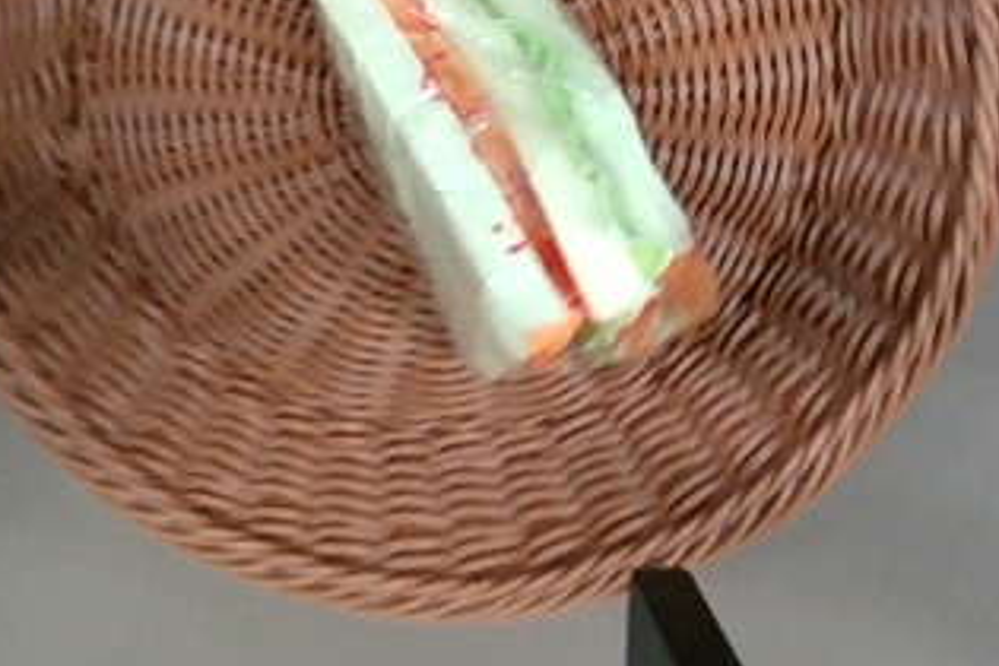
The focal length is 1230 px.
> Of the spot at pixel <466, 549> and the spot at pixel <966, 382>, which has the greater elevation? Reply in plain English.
It's the spot at pixel <466, 549>.
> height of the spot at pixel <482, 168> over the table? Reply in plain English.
It's 4.0 inches up.
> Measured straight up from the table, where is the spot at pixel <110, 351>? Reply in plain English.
It's 1.2 inches up.
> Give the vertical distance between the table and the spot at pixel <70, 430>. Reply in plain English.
Its height is 2.2 inches.
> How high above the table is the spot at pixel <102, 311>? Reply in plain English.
It's 1.0 inches up.
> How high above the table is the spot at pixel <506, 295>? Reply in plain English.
Its height is 4.7 inches.
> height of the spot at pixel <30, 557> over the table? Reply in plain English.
It's 0.0 inches up.
